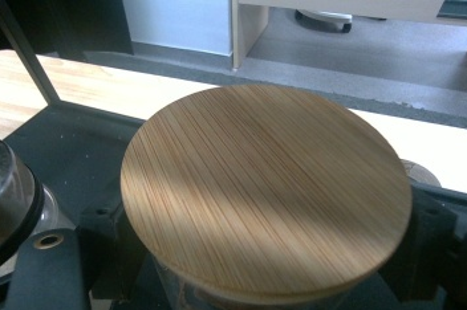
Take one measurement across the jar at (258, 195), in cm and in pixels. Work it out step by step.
True size ≈ 6.6 cm
Endpoints: (133, 226), (399, 161)
Size in pixels = √((399 - 133)² + (226 - 161)²) = 274 px
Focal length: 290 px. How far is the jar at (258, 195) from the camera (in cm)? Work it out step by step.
Depth = focal length · true size / size in pixels = 290 · 6.6 / 274 = 7.0 cm
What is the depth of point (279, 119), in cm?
8.4
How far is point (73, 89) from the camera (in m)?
0.324
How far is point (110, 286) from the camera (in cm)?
7.2
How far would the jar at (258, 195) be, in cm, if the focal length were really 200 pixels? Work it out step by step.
Depth = focal length · true size / size in pixels = 200 · 6.6 / 274 = 4.8 cm
